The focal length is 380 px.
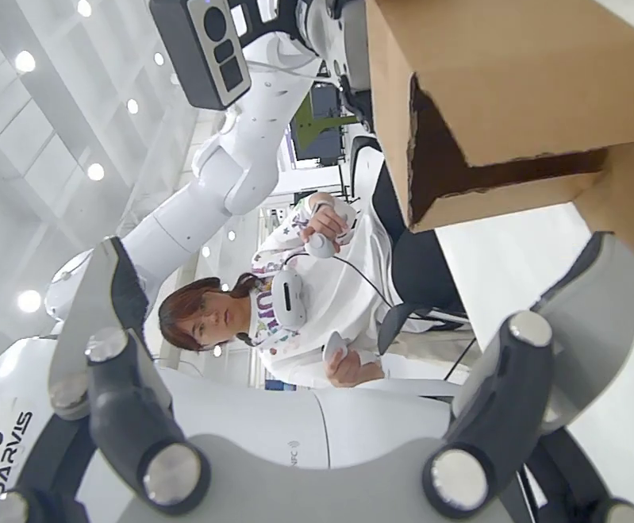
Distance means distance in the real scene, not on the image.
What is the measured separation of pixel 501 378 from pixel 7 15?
5.702 metres

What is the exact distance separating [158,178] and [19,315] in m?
2.634

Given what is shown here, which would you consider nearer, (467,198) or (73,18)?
(467,198)

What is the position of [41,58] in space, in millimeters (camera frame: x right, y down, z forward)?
(-3203, -2330, 4053)

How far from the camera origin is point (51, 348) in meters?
0.451

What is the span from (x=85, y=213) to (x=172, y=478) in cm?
555.0

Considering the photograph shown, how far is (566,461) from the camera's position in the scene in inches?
3.06

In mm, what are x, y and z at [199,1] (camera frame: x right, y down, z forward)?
(-62, -136, 180)

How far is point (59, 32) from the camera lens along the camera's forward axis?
13.607 ft

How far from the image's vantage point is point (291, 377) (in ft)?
3.431

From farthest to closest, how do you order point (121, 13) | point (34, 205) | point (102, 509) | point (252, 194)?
1. point (121, 13)
2. point (34, 205)
3. point (252, 194)
4. point (102, 509)

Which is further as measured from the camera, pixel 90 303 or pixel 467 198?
pixel 467 198

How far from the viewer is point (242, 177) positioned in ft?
1.714

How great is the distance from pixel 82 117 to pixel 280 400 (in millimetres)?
5255

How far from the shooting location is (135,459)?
64mm

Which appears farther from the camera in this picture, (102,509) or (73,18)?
(73,18)

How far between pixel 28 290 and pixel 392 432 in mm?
4964

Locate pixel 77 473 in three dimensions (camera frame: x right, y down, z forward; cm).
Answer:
(-4.9, 4.3, 8.2)

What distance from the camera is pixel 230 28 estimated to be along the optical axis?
19.9cm

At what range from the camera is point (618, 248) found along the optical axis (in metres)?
0.079

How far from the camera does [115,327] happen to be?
0.093 metres

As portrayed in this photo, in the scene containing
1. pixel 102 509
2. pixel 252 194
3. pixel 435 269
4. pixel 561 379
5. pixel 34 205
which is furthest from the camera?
pixel 34 205

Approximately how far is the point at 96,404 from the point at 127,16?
22.416 ft
